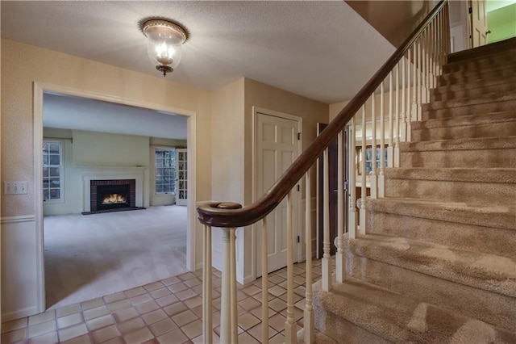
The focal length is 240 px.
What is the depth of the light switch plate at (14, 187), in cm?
199.0
